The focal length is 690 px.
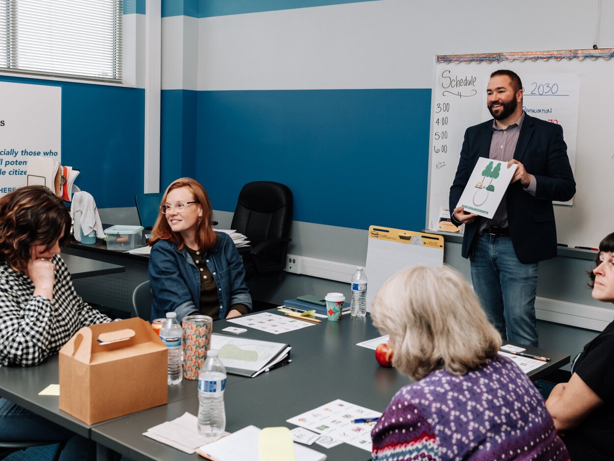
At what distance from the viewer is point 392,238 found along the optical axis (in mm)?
4701

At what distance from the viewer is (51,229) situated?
2264mm

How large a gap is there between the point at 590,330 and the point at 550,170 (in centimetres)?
100

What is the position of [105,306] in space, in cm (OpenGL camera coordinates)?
(-155, -59, -536)

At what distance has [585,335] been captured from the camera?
3.97 meters

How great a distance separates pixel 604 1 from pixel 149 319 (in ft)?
9.75

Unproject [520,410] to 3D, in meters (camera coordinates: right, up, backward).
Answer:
(0.43, -0.36, -1.37)

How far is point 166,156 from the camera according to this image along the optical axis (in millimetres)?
5992

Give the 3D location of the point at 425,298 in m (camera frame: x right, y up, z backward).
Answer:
(0.25, -0.14, -1.46)

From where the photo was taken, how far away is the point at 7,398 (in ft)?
6.43

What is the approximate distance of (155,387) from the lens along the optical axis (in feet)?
6.10

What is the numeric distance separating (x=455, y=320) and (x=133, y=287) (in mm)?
3735

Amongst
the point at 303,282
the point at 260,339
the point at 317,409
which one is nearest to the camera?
the point at 317,409

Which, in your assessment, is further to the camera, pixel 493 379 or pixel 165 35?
pixel 165 35

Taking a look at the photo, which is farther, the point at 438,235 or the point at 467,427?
the point at 438,235

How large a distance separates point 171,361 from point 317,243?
327 centimetres

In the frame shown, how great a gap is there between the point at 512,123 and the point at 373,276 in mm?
1500

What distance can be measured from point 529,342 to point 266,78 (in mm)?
2937

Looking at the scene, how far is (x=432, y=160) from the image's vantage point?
14.8 feet

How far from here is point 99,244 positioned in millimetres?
4798

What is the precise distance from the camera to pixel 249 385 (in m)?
2.07

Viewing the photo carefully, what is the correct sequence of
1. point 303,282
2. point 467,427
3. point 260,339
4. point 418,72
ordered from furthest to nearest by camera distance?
point 303,282 > point 418,72 > point 260,339 > point 467,427

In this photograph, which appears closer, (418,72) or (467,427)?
(467,427)
